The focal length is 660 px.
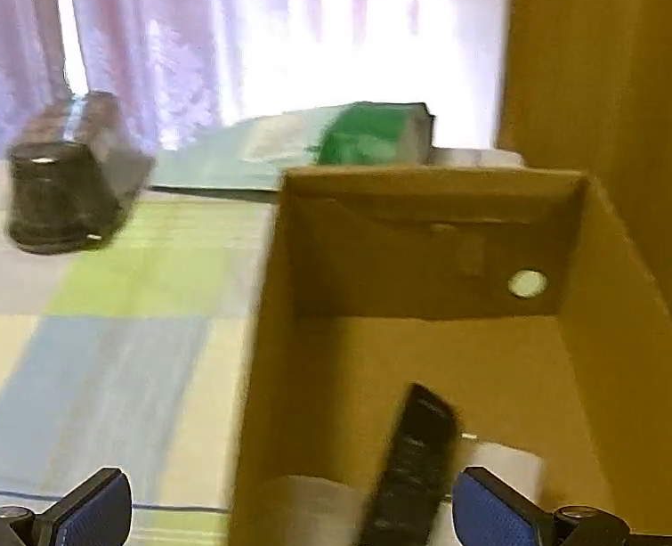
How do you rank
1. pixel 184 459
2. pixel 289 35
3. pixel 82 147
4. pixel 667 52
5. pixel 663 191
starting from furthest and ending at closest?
pixel 289 35 → pixel 663 191 → pixel 667 52 → pixel 82 147 → pixel 184 459

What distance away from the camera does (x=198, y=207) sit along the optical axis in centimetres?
63.9

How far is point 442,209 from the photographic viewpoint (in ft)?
1.459

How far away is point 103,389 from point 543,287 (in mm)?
334

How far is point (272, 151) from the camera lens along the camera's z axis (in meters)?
0.644

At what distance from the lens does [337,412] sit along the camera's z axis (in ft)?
1.423

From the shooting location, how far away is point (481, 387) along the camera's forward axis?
451 mm

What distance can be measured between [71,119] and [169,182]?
4.79 inches

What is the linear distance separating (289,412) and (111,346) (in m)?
0.156

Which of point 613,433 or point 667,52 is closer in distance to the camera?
point 613,433

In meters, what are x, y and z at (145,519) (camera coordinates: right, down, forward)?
(-0.112, 0.146, 0.366)

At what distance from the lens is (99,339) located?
493 millimetres

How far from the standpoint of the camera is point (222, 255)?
0.577m

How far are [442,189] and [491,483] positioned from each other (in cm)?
33.0

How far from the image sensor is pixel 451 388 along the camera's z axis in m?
0.449

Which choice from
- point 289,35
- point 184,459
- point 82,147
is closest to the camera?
point 184,459

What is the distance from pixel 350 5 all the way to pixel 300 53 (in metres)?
0.167

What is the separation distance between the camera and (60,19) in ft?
4.633

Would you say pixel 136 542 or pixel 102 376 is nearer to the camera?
pixel 136 542

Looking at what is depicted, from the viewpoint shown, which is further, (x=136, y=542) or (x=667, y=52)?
(x=667, y=52)

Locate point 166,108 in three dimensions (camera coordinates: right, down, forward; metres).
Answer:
(-0.409, -0.409, 1.570)

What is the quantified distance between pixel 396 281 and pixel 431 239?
0.044 m

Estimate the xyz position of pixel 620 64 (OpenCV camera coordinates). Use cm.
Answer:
(31.4, -23.0, 66.1)
